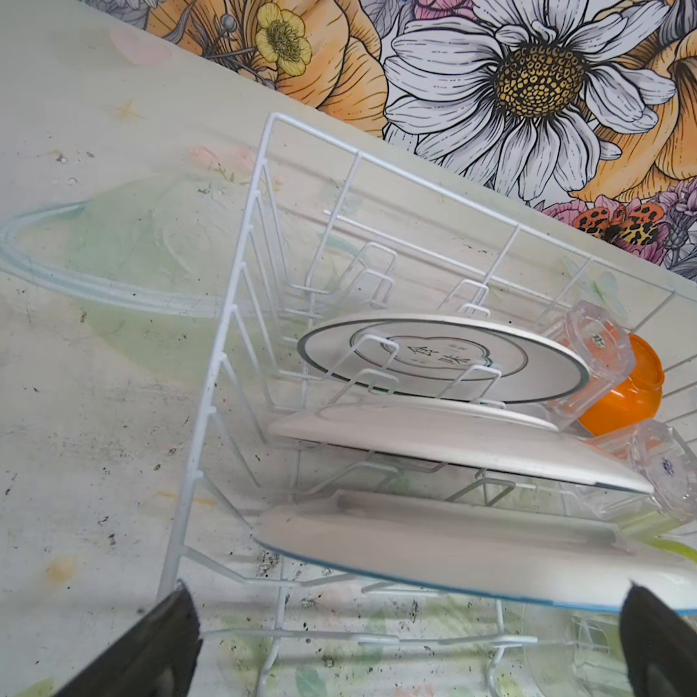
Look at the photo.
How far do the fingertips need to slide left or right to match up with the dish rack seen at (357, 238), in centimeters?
4.9 centimeters to the left

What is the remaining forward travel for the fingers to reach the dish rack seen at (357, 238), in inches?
approx. 15.0 inches

